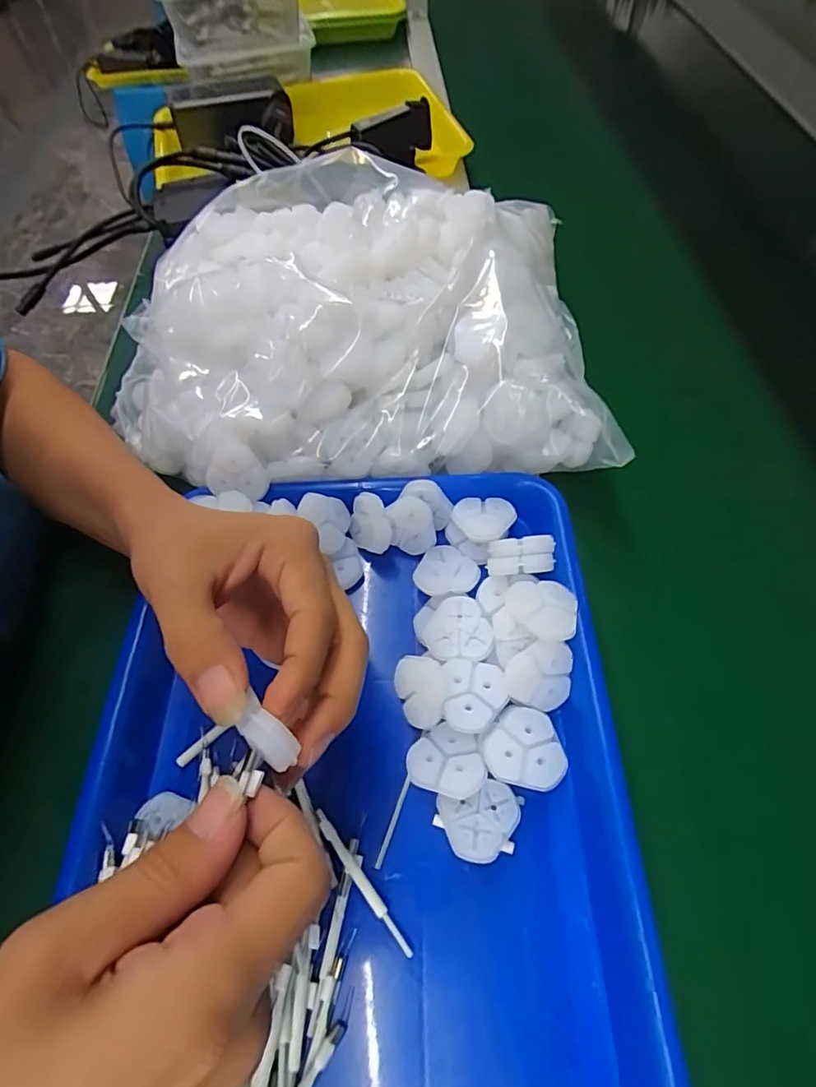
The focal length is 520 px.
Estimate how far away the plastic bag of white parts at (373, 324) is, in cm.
36.2
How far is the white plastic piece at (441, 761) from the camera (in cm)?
25.4
